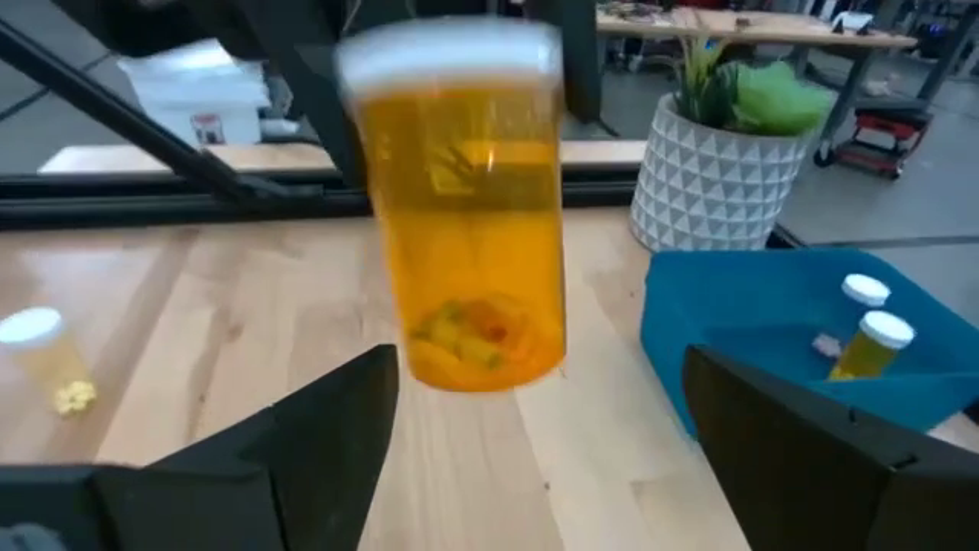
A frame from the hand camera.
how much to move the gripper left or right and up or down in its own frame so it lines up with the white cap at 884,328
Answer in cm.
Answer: Right 23.0 centimetres and down 7.8 centimetres
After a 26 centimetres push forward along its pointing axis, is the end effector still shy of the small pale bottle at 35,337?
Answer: Nope
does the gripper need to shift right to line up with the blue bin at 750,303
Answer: Yep
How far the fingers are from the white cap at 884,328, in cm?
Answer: About 30.0 centimetres
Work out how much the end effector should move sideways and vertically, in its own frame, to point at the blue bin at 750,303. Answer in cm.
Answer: Right 18.7 centimetres and down 9.5 centimetres
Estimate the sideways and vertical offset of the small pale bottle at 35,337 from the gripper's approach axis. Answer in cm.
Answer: Left 24.0 centimetres and down 5.9 centimetres
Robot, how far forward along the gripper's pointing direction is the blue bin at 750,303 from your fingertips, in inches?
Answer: About 9.9 inches
